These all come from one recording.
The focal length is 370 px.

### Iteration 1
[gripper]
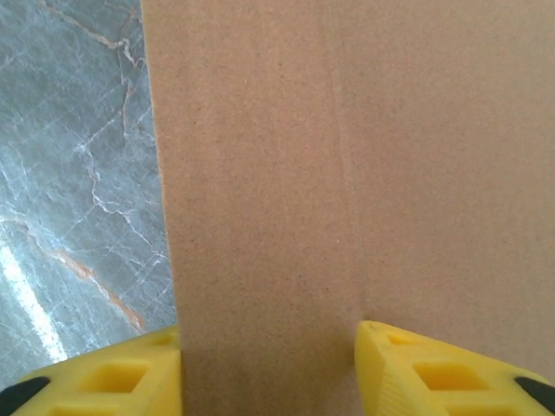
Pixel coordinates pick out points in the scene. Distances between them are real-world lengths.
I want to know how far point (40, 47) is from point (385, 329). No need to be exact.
19 centimeters


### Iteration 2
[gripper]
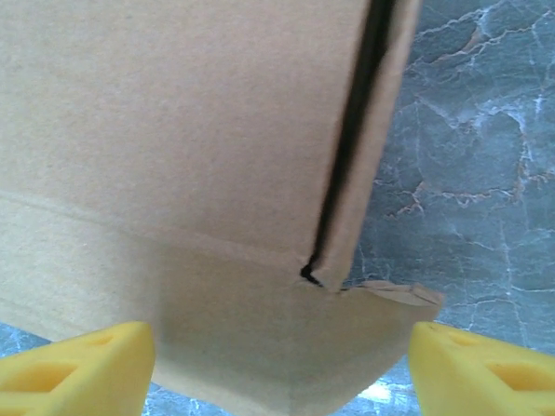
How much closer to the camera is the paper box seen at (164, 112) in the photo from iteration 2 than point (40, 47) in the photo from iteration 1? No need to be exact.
7 centimeters


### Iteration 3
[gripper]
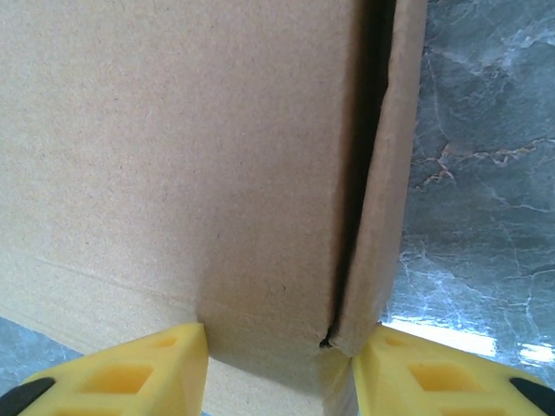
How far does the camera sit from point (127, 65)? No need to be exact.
9 centimeters

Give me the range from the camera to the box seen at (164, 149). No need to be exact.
9 centimeters

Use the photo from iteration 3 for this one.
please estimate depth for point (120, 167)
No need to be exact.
10 centimeters

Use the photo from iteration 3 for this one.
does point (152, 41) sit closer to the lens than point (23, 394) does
no


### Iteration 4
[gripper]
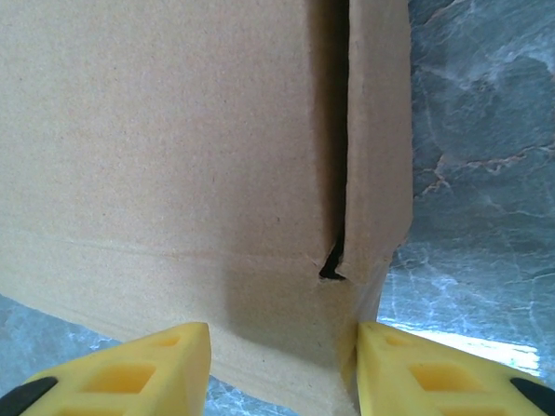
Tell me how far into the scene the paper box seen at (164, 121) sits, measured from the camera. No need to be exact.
10 centimeters

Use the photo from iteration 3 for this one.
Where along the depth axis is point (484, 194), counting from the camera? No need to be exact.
10 centimeters

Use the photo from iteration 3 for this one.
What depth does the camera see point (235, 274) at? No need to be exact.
9 centimeters

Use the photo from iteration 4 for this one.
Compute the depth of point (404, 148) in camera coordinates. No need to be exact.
10 centimeters

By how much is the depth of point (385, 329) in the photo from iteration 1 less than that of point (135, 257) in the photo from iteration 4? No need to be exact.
4 centimeters

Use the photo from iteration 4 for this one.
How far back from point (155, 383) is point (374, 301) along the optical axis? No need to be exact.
3 centimeters

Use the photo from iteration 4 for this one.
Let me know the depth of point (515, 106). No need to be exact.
10 centimeters

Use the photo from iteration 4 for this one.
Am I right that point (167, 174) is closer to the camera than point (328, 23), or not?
no

